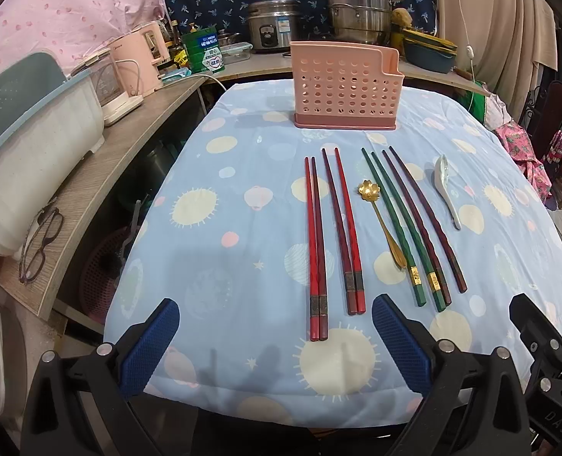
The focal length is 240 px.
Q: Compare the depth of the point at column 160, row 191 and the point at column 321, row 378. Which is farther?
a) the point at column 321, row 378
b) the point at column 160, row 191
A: b)
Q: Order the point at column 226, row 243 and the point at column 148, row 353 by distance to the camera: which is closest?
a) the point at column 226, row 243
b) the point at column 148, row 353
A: b)
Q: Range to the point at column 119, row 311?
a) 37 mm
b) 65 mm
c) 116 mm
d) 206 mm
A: d)
